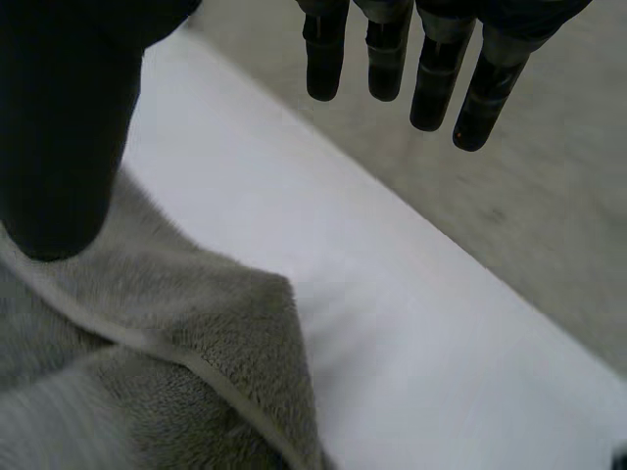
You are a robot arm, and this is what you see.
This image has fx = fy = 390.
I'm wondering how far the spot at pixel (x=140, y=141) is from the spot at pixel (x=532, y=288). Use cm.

About 56.1 centimetres apart.

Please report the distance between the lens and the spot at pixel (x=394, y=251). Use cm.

The depth is 48.4 centimetres.

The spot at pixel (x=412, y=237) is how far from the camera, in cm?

Maybe 55.0 centimetres.

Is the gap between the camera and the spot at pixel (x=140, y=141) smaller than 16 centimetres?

nope

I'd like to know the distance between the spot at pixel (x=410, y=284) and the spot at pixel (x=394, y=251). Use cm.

They're about 6.1 centimetres apart.

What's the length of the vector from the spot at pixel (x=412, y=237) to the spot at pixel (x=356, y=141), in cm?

Approximately 23.2 centimetres.

